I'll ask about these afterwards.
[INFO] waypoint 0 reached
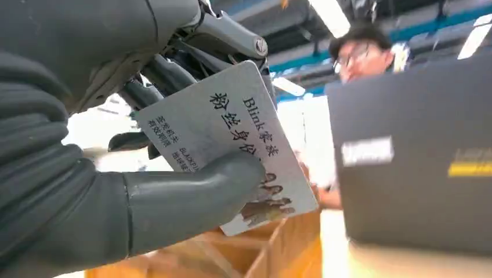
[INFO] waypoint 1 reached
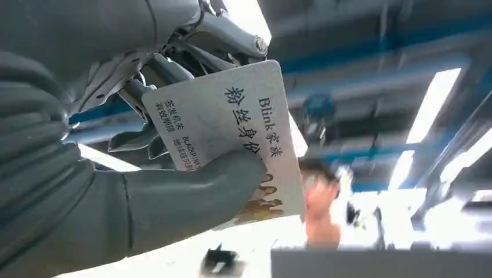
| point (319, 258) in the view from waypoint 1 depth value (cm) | 31.2 |
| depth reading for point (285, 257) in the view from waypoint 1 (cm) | 32.7 |
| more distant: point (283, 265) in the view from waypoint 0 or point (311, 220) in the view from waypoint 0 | point (311, 220) in the view from waypoint 0 |
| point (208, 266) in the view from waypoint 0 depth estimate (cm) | 18.0 |
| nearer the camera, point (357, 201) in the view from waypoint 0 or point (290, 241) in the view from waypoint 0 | point (290, 241) in the view from waypoint 0 |
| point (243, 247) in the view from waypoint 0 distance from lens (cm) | 20.0 |
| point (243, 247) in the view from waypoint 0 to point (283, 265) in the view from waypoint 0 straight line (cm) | 3.4 |
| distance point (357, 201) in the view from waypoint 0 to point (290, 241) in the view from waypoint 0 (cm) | 20.3 |
